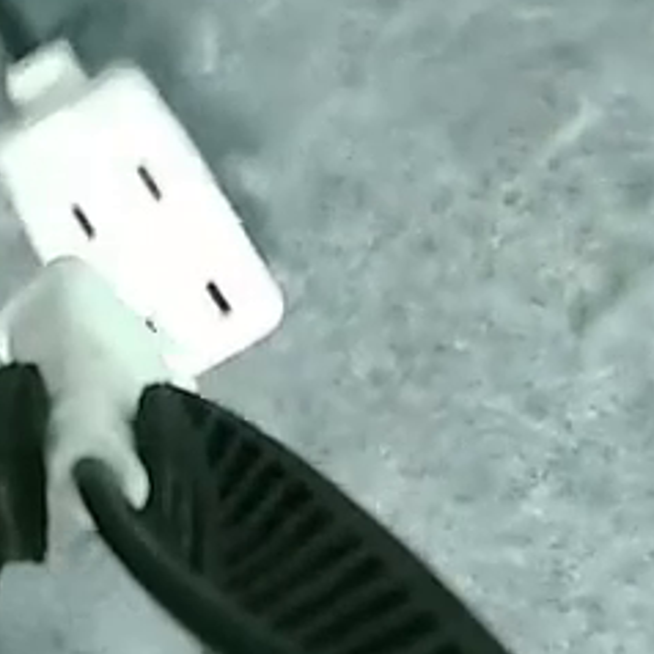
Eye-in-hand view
Q1. If this photo were printed and then turned round through a half circle, which side would the small white two-prong plug located at (72, 344) be on, right or left?
A1. right

Q2. When adding a border on one side to centre the white plastic outlet block located at (133, 207), which side is left without a border, right or left?
A2. right

Q3. Would the small white two-prong plug located at (72, 344) be in the half of this photo touching the neighbouring image if the neighbour went on the left?
A3. yes

Q4. If a function returns true when its first argument is nearer the camera, does `check(the small white two-prong plug located at (72, 344), the white plastic outlet block located at (133, 207))` return true?
A4. yes

